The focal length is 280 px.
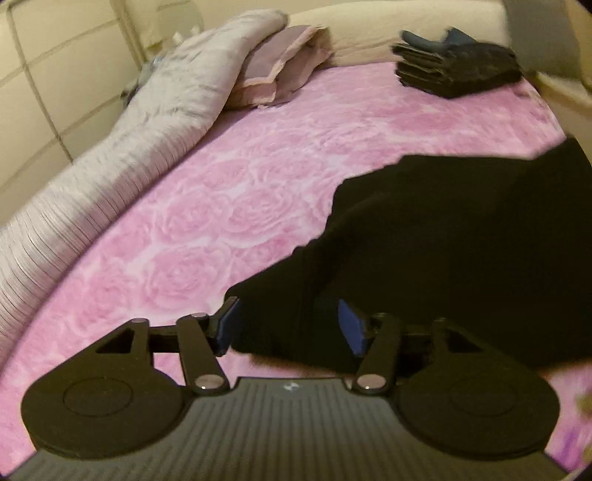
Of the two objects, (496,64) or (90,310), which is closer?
(90,310)

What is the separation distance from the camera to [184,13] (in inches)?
48.24

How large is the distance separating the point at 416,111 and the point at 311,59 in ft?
1.887

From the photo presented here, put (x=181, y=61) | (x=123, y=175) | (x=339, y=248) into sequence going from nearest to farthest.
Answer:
1. (x=339, y=248)
2. (x=123, y=175)
3. (x=181, y=61)

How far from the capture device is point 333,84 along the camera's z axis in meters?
0.775

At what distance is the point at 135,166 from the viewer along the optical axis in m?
0.522

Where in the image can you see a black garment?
[463,241]

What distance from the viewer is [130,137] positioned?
60.3 cm

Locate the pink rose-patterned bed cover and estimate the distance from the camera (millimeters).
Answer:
(222, 204), 432 millimeters

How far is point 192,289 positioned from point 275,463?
0.298 meters

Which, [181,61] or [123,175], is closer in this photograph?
[123,175]

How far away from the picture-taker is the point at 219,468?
0.036 meters

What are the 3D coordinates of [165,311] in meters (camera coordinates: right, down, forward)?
(-0.150, 0.089, 0.298)

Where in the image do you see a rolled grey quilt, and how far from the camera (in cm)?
(148, 130), 59.4 cm

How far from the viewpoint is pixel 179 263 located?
35.6 centimetres

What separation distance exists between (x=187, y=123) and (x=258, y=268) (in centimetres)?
49.8

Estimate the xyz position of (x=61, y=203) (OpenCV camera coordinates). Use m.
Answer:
(-0.484, -0.070, 0.431)

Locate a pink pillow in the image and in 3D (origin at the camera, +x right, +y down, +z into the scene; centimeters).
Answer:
[285,67], at (-2.0, -53.6, 76.0)

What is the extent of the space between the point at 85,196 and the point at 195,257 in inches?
12.87

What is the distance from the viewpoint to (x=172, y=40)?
1376 millimetres

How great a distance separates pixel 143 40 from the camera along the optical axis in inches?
56.64
